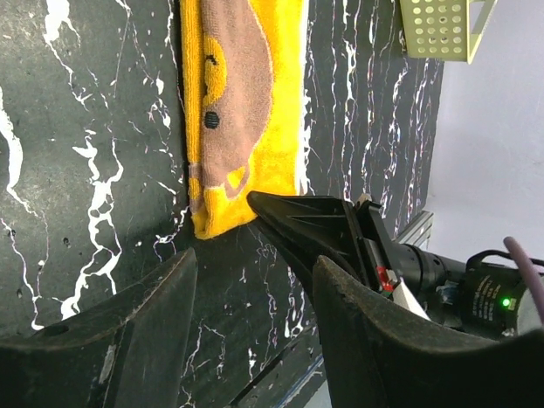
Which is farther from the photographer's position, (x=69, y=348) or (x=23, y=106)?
(x=23, y=106)

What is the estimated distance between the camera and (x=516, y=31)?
68.2cm

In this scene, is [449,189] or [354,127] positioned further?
[449,189]

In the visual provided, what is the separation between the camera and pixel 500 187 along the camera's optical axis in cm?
77.6

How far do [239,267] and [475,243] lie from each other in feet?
2.28

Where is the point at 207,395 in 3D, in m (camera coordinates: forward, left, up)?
(0.338, 0.059, -0.175)

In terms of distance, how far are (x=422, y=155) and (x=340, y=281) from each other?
0.69 m

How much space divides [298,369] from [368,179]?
0.906 ft

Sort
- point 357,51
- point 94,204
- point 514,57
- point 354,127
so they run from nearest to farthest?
1. point 94,204
2. point 357,51
3. point 354,127
4. point 514,57

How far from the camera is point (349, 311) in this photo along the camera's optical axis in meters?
0.09

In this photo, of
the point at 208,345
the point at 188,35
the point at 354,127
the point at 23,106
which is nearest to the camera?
the point at 23,106

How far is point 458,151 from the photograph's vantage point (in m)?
0.80

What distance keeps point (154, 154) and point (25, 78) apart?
3.27 inches

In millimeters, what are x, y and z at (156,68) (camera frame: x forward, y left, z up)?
(229, 71, 83)

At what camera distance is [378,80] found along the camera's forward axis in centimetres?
49.7

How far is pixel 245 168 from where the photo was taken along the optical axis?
0.30 m

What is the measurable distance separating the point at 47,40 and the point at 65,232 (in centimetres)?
9.8

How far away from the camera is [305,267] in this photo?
29.2cm

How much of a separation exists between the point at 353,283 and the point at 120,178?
0.547 feet

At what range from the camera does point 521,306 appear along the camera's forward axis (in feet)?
0.78

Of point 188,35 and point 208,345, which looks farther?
point 208,345

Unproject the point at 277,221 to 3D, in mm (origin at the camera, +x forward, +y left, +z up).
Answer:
(295, -4, -14)

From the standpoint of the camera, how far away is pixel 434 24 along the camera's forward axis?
495 mm
